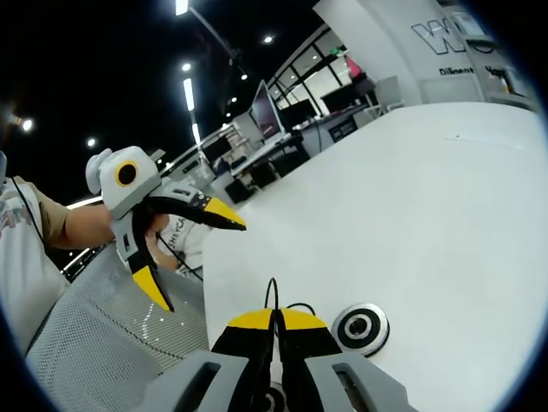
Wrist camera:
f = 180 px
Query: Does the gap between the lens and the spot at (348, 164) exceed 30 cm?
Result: yes
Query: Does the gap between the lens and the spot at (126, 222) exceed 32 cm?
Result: no
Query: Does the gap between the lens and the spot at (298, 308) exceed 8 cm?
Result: yes
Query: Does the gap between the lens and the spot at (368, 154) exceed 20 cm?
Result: yes
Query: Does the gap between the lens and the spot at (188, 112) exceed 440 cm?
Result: no
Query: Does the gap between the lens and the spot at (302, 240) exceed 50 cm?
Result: no
